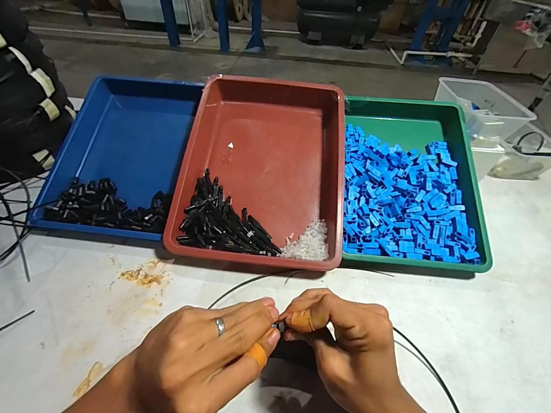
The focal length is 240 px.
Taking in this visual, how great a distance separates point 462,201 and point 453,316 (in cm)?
19.5

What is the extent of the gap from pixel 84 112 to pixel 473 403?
2.403 ft

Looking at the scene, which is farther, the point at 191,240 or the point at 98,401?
the point at 191,240

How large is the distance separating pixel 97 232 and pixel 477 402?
572 mm

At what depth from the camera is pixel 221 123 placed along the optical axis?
486mm

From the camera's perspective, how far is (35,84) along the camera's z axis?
43.8 centimetres

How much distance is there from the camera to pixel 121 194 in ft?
1.436

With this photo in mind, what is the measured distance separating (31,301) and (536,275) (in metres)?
0.757

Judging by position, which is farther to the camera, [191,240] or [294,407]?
[191,240]

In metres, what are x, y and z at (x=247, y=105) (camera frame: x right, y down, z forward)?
(-0.059, -0.214, 0.508)

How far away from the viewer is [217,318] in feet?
0.652

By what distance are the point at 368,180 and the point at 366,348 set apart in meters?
0.301

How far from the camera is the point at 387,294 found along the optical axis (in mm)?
361

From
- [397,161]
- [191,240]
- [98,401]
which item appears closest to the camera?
[98,401]

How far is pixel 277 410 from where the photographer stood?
265 mm

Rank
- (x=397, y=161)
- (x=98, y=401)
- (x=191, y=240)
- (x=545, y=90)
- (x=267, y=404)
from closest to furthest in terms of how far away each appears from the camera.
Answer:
(x=98, y=401), (x=267, y=404), (x=191, y=240), (x=397, y=161), (x=545, y=90)

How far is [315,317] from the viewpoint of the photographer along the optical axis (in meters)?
0.204

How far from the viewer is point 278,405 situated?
0.267 meters

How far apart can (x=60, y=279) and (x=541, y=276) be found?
0.749 m

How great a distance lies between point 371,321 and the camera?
7.45 inches

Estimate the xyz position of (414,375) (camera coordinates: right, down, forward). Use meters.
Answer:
(0.168, 0.204, 0.291)

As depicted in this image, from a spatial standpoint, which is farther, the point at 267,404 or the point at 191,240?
the point at 191,240

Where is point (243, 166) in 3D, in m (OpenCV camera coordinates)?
(-0.062, -0.077, 0.459)
